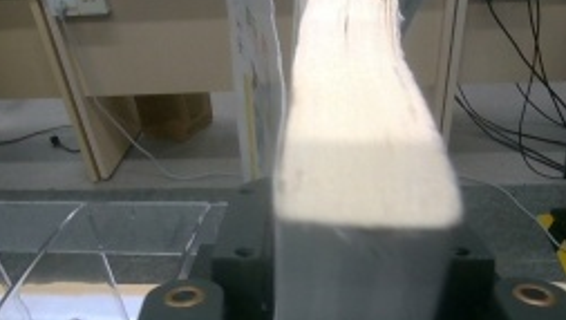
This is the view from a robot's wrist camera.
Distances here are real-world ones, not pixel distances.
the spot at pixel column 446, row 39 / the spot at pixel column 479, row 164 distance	0.5 metres
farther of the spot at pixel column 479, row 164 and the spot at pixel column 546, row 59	the spot at pixel column 479, row 164
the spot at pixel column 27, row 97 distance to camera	1.5 metres
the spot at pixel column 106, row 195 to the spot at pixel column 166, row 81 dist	0.4 metres
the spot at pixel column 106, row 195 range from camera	1.6 metres
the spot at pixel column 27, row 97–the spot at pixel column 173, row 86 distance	0.5 metres
